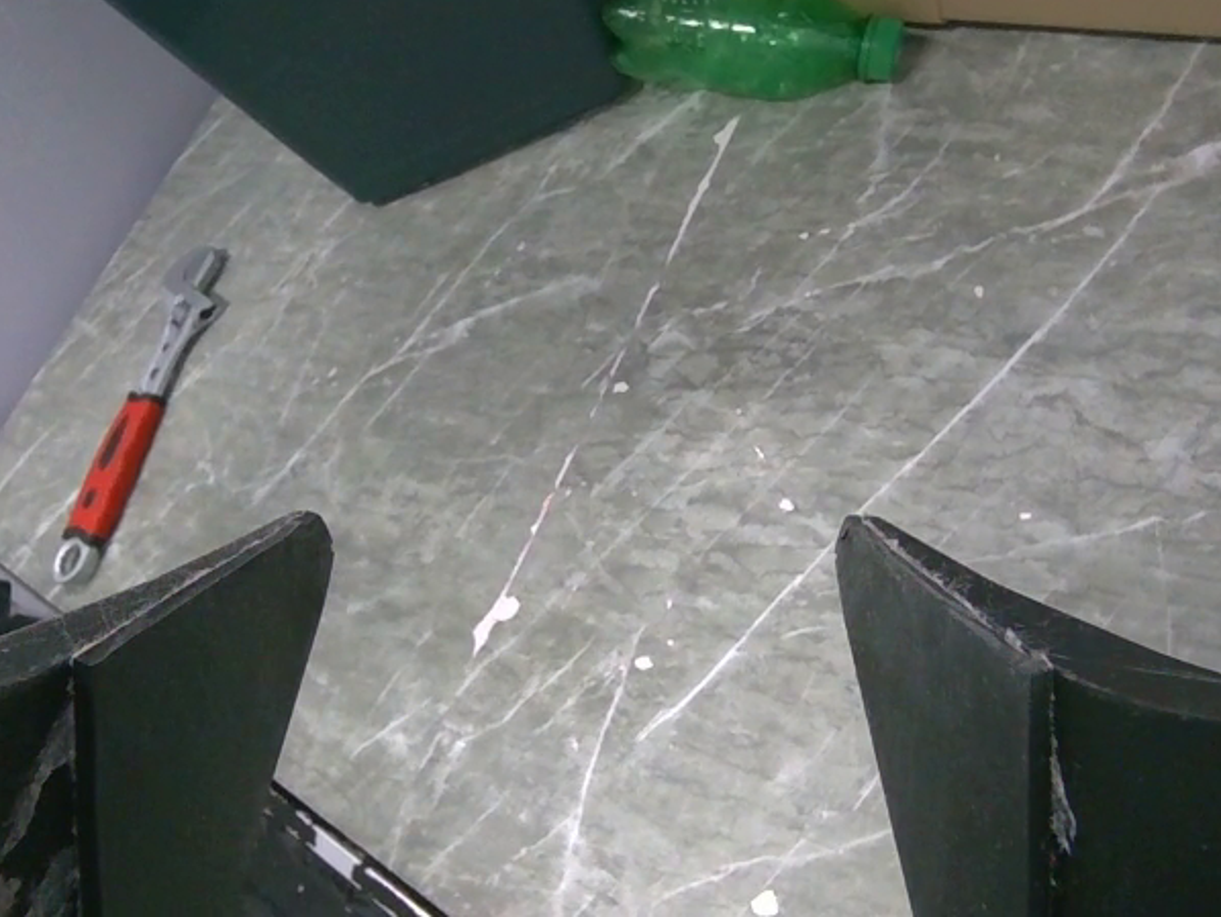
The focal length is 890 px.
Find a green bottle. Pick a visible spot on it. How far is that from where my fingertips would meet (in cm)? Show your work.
Where the fingertips would meet: at (582, 534), depth ≈ 14.9 cm
Green bottle: at (746, 37), depth ≈ 47.2 cm
Forward = object depth − fingertip depth = 47.2 − 14.9 = 32.3 cm
Right of the fingertips ≈ 7.5 cm
Down from the fingertips ≈ -22.5 cm
Total distance = √(forward² + right² + down²) = √(32.3² + 7.5² + (-22.5)²) = 40.1 cm
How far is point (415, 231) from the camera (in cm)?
58.2
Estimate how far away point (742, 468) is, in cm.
41.4
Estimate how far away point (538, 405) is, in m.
0.480
